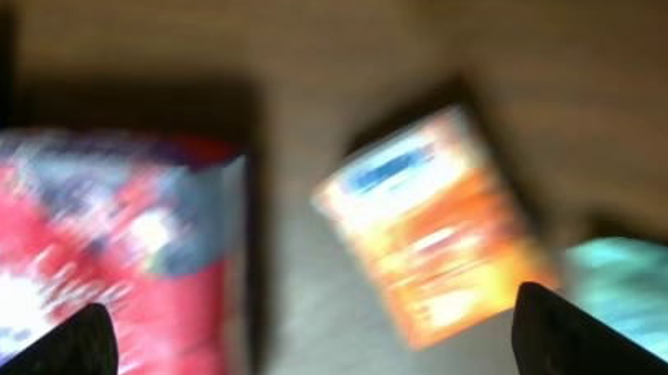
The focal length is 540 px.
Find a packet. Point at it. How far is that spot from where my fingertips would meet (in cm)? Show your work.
Where the fingertips would meet: pixel (296, 341), depth ≈ 9.5 cm
Packet: pixel (418, 204), depth ≈ 18.2 cm
Forward = object depth - fingertip depth = 18.2 - 9.5 = 8.7 cm
Right of the fingertips ≈ 4.1 cm
Down from the fingertips ≈ -1.5 cm
Distance = √(forward² + right² + down²) = √(8.7² + 4.1² + (-1.5)²) = 9.7 cm
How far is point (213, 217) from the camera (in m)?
0.190
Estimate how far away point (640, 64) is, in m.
0.185
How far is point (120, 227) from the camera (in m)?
0.181
